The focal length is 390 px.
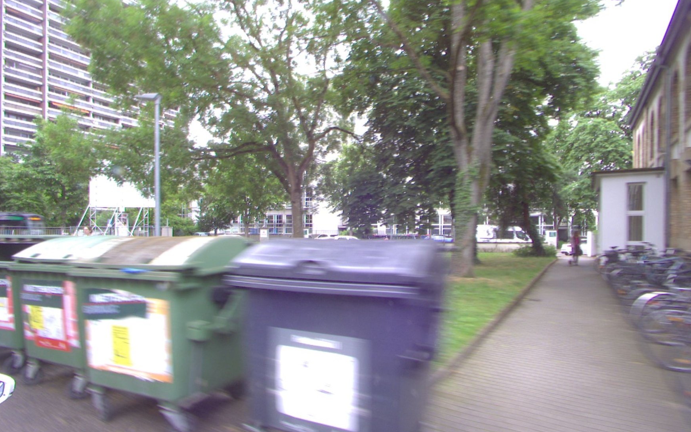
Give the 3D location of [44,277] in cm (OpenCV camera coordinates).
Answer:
(-285, 57, 378)

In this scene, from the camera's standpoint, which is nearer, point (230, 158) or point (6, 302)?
point (6, 302)

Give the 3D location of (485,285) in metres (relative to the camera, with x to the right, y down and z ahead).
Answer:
(3.39, 1.62, 9.22)

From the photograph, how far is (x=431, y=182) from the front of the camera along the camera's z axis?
62.4 ft

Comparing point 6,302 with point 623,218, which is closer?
point 6,302

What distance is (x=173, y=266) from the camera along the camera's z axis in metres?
2.70

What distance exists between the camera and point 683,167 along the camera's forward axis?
38.3 feet

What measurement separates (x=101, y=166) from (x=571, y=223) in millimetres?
49670

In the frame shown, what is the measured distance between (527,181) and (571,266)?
4.73 meters

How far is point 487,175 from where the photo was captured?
11.2 metres

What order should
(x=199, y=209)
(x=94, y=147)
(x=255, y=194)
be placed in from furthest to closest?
1. (x=199, y=209)
2. (x=255, y=194)
3. (x=94, y=147)

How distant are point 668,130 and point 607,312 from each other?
9.70 metres

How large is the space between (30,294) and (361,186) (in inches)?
603

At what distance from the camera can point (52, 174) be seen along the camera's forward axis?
107ft

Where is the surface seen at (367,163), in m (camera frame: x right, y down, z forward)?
(1.35, -3.06, 23.56)

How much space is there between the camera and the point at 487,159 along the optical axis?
11.3 metres

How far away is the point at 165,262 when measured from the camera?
9.09 feet

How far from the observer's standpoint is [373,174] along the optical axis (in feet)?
61.8

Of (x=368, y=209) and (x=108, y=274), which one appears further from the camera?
(x=368, y=209)

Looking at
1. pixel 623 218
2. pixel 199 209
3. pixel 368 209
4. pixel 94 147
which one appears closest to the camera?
pixel 94 147

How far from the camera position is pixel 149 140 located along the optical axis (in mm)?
12903

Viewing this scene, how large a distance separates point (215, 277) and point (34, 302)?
2.15 metres

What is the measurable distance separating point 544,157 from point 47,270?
762 inches
